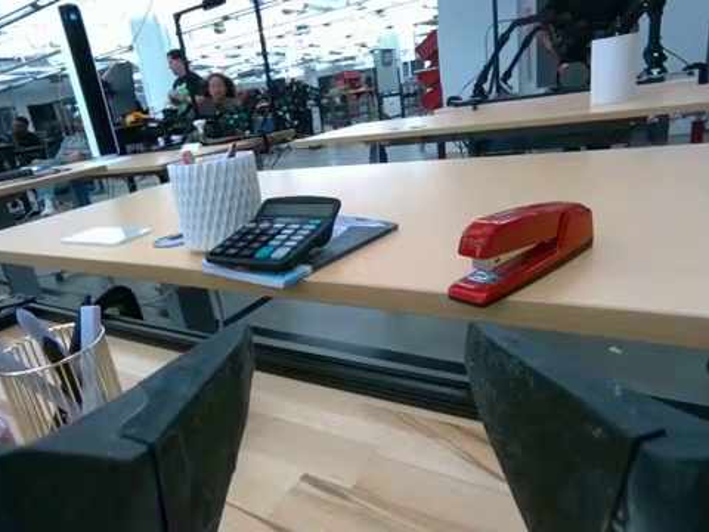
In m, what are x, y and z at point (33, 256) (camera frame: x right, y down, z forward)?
(-0.539, -0.016, 0.763)

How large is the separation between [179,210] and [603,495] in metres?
0.613

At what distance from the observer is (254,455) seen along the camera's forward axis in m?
0.332

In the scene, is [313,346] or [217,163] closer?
[313,346]

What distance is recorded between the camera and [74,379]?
1.089ft

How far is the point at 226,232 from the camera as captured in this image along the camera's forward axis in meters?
0.610

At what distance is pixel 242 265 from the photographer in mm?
517

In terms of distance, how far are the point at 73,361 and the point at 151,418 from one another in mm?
322

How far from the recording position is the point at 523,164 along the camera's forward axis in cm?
91.4

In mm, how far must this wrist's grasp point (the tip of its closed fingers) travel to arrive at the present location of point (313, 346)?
349

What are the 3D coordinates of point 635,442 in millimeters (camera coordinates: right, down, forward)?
(35, 22, 62)

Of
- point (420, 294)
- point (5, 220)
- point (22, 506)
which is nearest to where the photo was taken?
point (22, 506)

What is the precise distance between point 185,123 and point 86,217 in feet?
8.152

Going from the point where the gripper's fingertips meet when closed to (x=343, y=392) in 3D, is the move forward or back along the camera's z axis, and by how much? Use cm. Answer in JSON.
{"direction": "forward", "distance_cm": 28.7}

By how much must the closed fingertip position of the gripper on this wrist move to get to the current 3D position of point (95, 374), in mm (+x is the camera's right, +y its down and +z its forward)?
(-195, 63, 232)

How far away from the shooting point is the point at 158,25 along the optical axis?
137.03 inches

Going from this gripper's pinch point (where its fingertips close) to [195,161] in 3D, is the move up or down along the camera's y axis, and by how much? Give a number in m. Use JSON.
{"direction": "up", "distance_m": 0.149}

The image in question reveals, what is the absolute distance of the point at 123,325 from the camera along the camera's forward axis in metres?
0.560

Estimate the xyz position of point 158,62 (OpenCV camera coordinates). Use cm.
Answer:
(-148.6, -154.1, 351.7)

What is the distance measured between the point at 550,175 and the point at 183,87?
10.254 ft

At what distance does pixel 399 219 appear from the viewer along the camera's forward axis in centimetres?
67.3

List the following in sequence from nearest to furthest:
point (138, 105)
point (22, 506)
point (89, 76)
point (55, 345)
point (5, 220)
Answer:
1. point (22, 506)
2. point (55, 345)
3. point (5, 220)
4. point (89, 76)
5. point (138, 105)

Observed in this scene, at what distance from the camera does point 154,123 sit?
3.339m

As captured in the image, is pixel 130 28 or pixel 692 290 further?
pixel 130 28

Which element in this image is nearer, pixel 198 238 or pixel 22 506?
pixel 22 506

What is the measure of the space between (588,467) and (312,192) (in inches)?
35.03

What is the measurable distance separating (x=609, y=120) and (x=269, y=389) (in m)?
1.739
